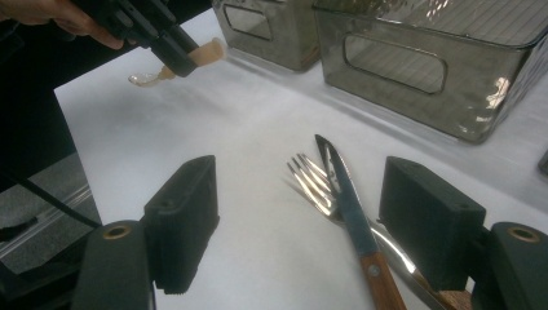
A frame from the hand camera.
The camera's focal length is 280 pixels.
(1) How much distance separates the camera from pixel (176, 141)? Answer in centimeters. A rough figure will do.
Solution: 28
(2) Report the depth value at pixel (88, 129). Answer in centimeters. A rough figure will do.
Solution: 33
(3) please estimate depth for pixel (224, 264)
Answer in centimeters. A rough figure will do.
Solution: 18
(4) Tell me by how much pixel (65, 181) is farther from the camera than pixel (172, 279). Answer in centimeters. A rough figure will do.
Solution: 124
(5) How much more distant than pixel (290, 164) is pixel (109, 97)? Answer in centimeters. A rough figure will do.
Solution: 14
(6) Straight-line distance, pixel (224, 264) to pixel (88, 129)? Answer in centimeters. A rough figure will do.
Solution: 26
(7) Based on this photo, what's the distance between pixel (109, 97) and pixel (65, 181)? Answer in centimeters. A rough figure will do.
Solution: 122
